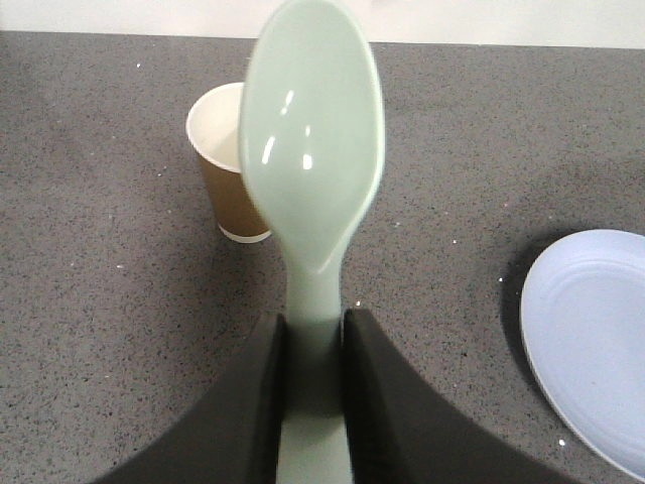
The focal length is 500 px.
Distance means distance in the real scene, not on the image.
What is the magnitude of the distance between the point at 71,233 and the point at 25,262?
42mm

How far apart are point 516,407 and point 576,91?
0.410 m

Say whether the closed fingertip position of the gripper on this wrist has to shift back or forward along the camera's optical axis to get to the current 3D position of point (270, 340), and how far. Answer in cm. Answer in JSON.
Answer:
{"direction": "back", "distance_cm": 2.1}

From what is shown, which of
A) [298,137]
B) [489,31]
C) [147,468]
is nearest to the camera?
[147,468]

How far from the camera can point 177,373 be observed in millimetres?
392

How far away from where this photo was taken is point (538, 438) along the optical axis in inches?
15.60

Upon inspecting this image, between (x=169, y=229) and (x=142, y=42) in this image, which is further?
(x=142, y=42)

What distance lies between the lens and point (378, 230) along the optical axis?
48.2 cm

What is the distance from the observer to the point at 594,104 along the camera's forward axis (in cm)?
61.0

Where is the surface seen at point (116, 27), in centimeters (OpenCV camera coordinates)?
(-22.5, -22.2, 58.1)

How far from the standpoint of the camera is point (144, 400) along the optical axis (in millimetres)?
379

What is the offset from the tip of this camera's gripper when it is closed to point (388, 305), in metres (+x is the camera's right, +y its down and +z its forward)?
(0.068, 0.046, 0.321)

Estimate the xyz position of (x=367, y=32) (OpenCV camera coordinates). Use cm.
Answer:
(6.9, -23.0, 61.6)

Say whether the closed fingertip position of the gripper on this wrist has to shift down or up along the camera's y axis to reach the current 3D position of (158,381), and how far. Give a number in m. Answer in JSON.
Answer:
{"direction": "down", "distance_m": 0.095}

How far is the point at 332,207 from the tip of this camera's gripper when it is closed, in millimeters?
34

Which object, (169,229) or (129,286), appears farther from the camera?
(169,229)

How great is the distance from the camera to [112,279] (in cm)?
42.7

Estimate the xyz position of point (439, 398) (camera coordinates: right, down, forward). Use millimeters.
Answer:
(21, 29, 82)

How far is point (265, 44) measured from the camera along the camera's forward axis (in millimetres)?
136

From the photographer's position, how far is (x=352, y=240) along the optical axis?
47.2cm

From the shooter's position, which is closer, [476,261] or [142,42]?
[476,261]

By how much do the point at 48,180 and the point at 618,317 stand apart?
0.536m

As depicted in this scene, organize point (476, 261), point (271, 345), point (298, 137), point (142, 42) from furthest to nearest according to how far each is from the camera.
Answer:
1. point (142, 42)
2. point (476, 261)
3. point (298, 137)
4. point (271, 345)

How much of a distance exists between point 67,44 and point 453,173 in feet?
1.488

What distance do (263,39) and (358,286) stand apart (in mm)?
335

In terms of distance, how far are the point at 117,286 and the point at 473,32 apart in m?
0.512

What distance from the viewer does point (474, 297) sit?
1.488 ft
